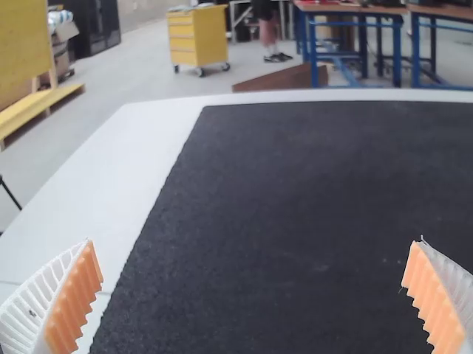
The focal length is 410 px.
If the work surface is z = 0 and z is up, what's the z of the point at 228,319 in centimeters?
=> Its height is 0.0 centimeters.
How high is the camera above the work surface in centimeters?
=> The camera is at 27.4 centimeters.
